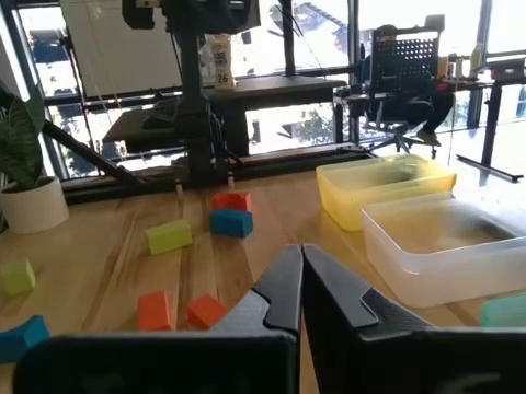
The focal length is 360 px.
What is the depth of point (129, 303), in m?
0.400
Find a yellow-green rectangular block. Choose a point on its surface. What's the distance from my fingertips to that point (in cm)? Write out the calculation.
Where the fingertips would meet: pixel (303, 258), depth ≈ 10.9 cm
Yellow-green rectangular block: pixel (16, 271), depth ≈ 43.4 cm
Forward = object depth − fingertip depth = 43.4 − 10.9 = 32.5 cm
Right of the fingertips ≈ -32.2 cm
Down from the fingertips ≈ 7.3 cm
Distance = √(forward² + right² + down²) = √(32.5² + (-32.2)² + 7.3²) = 46.3 cm
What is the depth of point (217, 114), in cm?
109.6
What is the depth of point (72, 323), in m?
0.376
